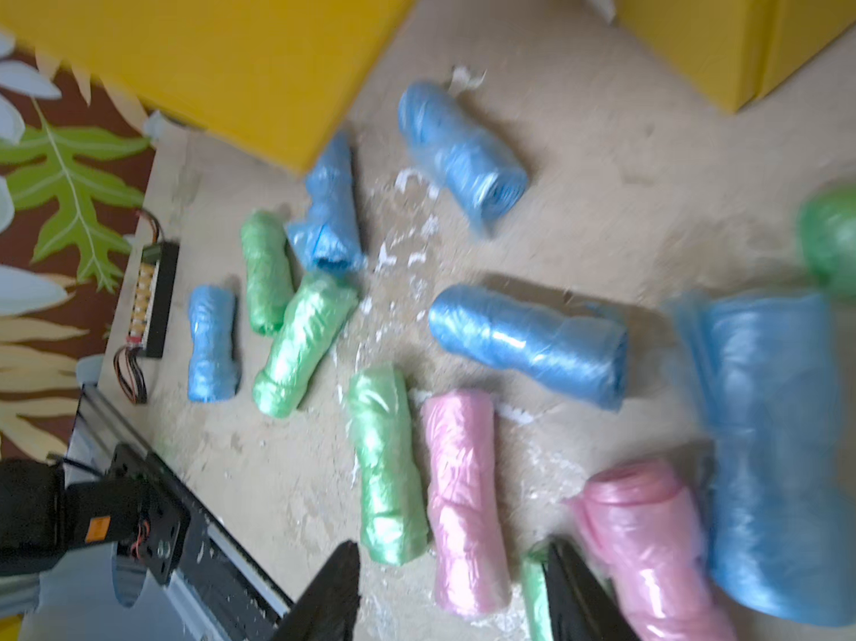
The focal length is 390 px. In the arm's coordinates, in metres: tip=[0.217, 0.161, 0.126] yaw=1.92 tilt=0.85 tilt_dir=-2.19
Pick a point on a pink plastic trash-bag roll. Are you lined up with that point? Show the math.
Pink plastic trash-bag roll: pixel (458, 416)
Spot straight below the gripper: (568, 504)
Offset right in the picture ≈ -0.052 m
Offset up in the picture ≈ 0.037 m
Picture right, in the arm's axes = (cos(yaw), sin(yaw)) = (cos(1.92), sin(1.92)) = (-0.342, 0.940)
Picture up, in the arm's axes = (-sin(yaw), cos(yaw)) = (-0.940, -0.342)
Move = offset right × picture right + offset up × picture up = -0.052 × (-0.342, 0.940) + 0.037 × (-0.940, -0.342) = (-0.017, -0.062) m
New position = tip + move = (0.217, 0.161) + (-0.017, -0.062) = (0.200, 0.099) m
Distance to move = √((-0.017)² + (-0.062)²) = 0.064 m
Lined up (within 0.02 m)? 0.064 ≥ 0.02, so no
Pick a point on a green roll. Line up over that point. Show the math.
Green roll: pixel (393, 502)
Spot straight below the gripper: (568, 504)
Offset right in the picture ≈ -0.099 m
Offset up in the picture ≈ -0.008 m
Picture right, in the arm's axes = (cos(yaw), sin(yaw)) = (cos(1.92), sin(1.92)) = (-0.342, 0.940)
Picture up, in the arm's axes = (-sin(yaw), cos(yaw)) = (-0.940, -0.342)
Move = offset right × picture right + offset up × picture up = -0.099 × (-0.342, 0.940) + (-0.008) × (-0.940, -0.342) = (0.041, -0.090) m
New position = tip + move = (0.217, 0.161) + (0.041, -0.090) = (0.258, 0.071) m
Distance to move = √(0.041² + (-0.090)²) = 0.099 m
Already lined up (within 0.02 m)? 0.099 ≥ 0.02, so no
